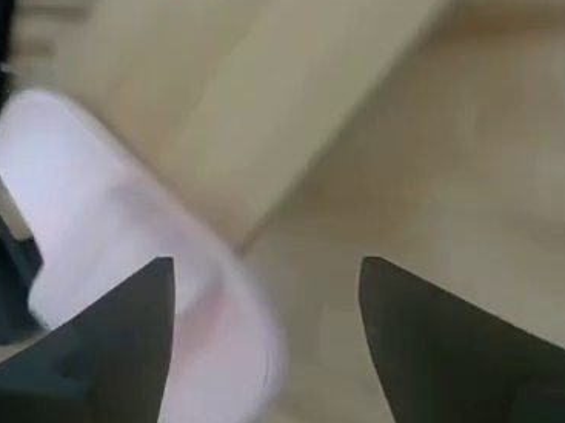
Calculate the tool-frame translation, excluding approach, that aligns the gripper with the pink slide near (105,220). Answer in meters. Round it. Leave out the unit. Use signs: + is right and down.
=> -0.07, 0.05
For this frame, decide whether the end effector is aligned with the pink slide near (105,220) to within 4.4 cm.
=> no
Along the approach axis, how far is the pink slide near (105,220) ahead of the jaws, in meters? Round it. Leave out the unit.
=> 0.13
